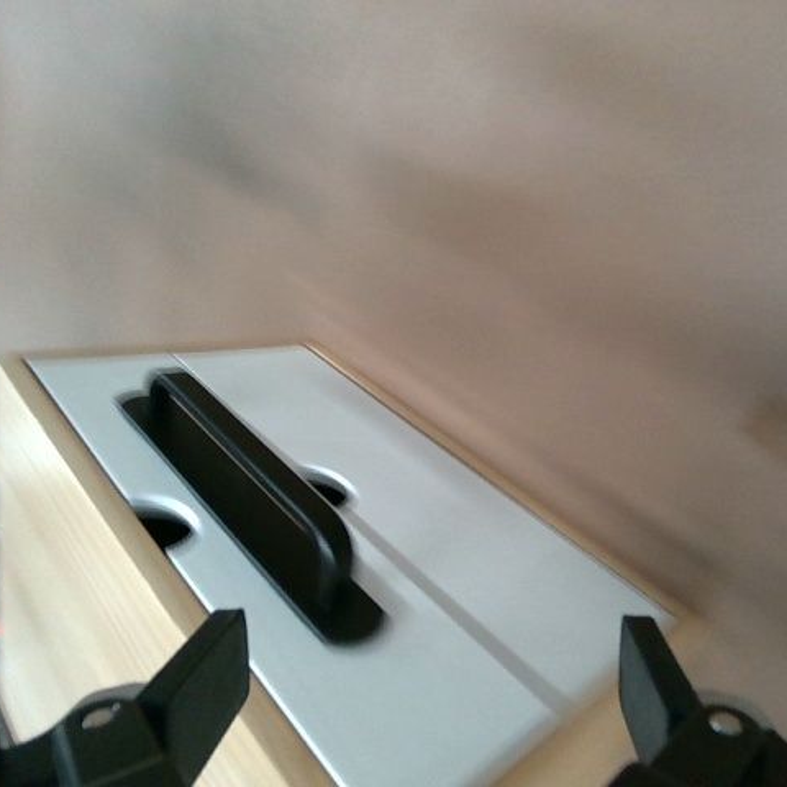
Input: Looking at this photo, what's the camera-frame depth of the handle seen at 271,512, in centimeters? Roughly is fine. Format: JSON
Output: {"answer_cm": 25}
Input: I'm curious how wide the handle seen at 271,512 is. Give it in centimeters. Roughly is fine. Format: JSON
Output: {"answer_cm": 4}
